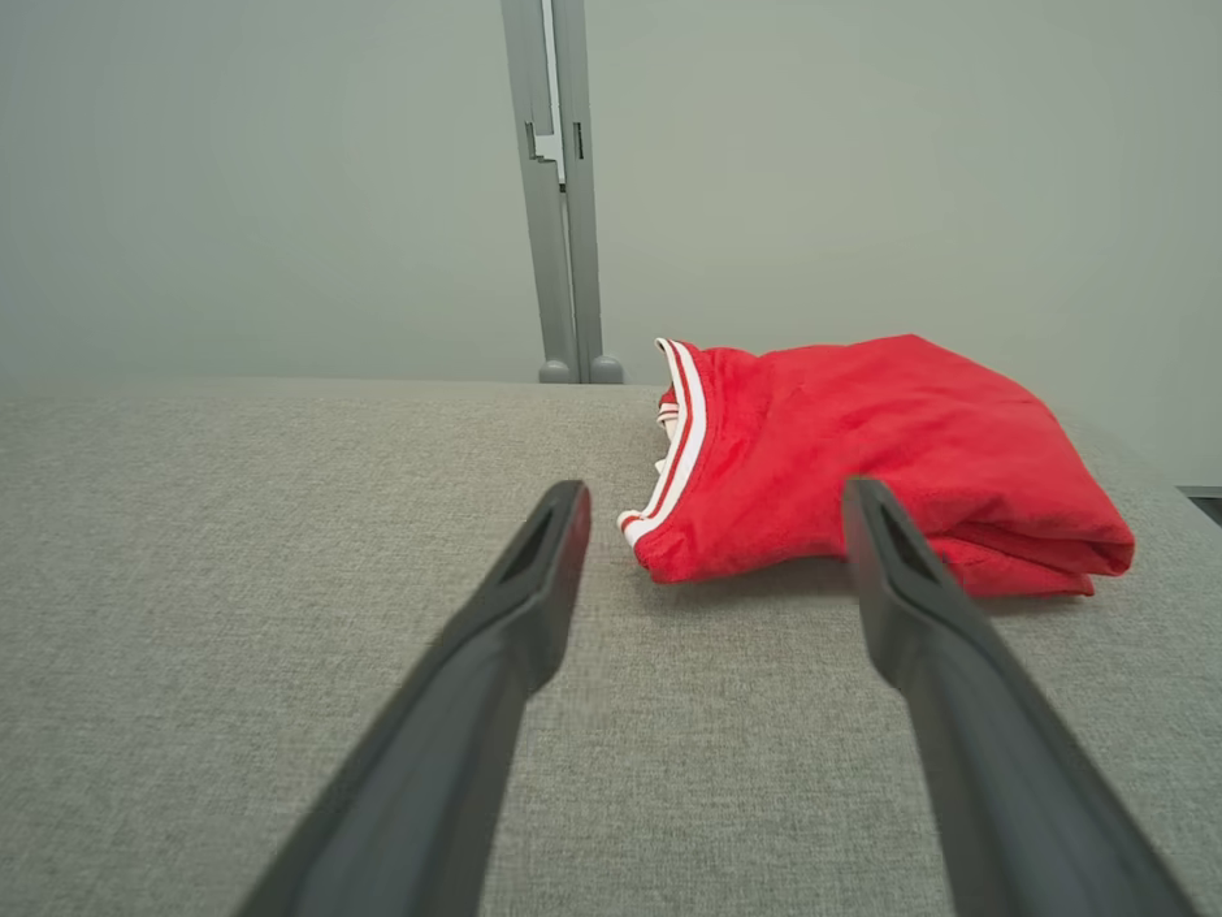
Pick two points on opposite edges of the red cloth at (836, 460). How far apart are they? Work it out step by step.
Physical span: about 17.6 cm
Edge pixels: (669, 454), (1085, 471)
Span in the image = sqrt((1085 - 669)^2 + (471 - 454)^2) = 416 px
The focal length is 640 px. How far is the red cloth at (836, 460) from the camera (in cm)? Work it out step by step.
Distance = focal length * physical span / span in the image = 640 * 17.6 / 416 = 27.1 cm
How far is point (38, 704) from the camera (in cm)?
21.6
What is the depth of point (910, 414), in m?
0.286
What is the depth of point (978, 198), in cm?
67.2
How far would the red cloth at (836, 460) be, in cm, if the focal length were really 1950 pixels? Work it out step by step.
Distance = focal length * physical span / span in the image = 1950 * 17.6 / 416 = 82.5 cm
